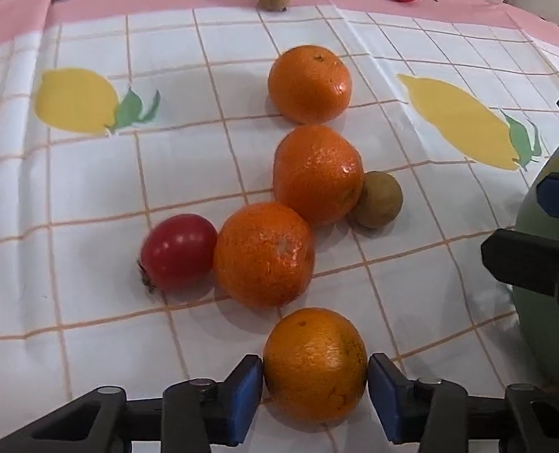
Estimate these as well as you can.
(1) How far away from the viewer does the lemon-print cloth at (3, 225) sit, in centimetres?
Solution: 17.4
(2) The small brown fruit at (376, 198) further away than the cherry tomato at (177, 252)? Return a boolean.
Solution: true
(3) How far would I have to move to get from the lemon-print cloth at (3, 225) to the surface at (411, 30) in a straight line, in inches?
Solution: 13.1
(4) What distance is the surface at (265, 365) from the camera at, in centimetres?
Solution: 14.3
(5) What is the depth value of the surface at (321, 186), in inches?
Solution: 7.0
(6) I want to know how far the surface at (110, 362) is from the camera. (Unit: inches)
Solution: 6.1
